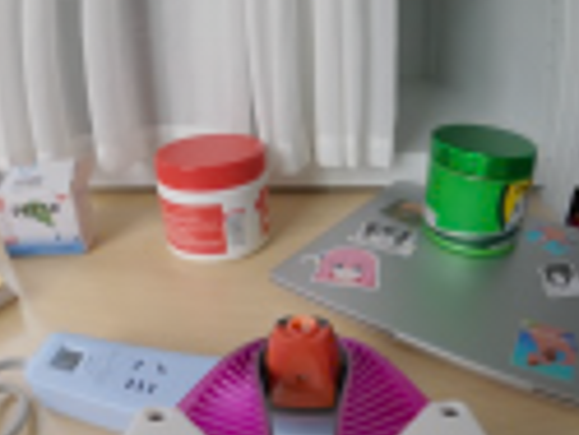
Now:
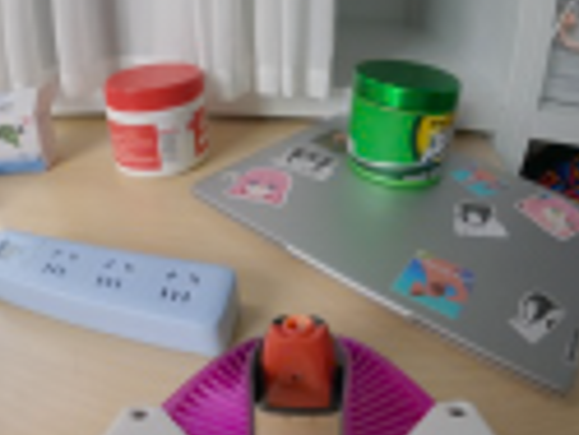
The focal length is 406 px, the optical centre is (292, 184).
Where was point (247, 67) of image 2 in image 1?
[307, 136]
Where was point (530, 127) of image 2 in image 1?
[574, 176]
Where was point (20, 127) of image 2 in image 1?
[54, 204]
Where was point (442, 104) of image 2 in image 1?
[523, 168]
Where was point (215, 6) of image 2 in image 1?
[274, 72]
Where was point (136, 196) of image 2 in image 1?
[202, 285]
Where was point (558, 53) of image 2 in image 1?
out of view
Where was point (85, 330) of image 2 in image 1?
out of view
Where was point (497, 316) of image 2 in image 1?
out of view
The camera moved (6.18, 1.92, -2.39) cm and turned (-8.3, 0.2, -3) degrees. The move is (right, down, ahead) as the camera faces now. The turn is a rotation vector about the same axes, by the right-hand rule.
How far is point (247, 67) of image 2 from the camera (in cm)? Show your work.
In image 1: (307, 136)
Lens distortion: small
Without the rotation = (307, 136) rotated by (8.3, -0.2, 3) degrees = (310, 76)
Shift in x = 310 - 247 = 63 px
Pixels from centre = 310 - 292 = 18 px
Depth = (focal length * move right - pixels from centre * move ahead) / shift = (406 * 6.18 - 18 * (-2.39)) / 63 = (2509.08 - (-43.02)) / 63 = 2552.1 / 63 = 40.5 cm
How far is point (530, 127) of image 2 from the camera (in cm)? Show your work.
In image 1: (574, 176)
Lens distortion: too large to triangulate
Depth by eye ~ 45.0 cm
